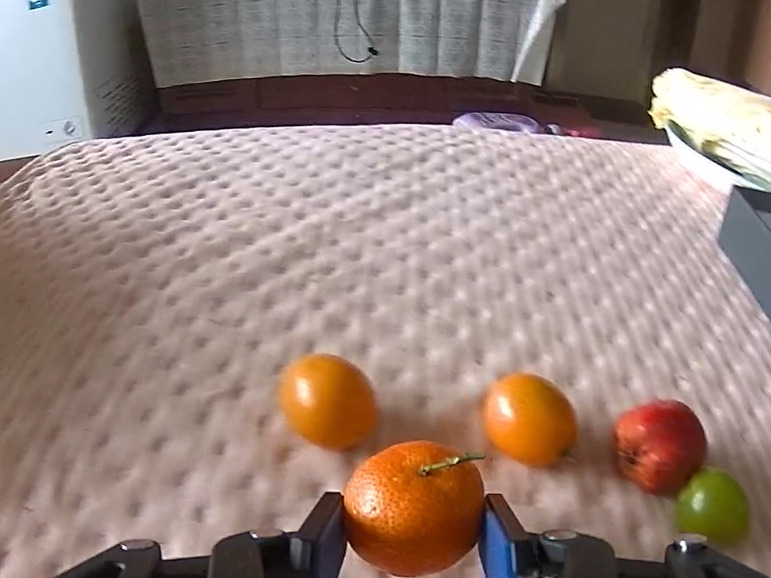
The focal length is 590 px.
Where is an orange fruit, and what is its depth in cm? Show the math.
Position in the image: (417, 500)
Edges: (414, 441), (414, 576)
Span in the image = 576 - 441 = 135 px
True span ~ 3.4 cm
Distance from the camera = focal length * true span / span in the image = 590 * 3.4 / 135 = 14.9 cm
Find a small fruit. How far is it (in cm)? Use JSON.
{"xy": [661, 443], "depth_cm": 18.9}
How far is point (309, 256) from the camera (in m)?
0.312
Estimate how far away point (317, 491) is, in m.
0.201
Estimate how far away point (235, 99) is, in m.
1.604
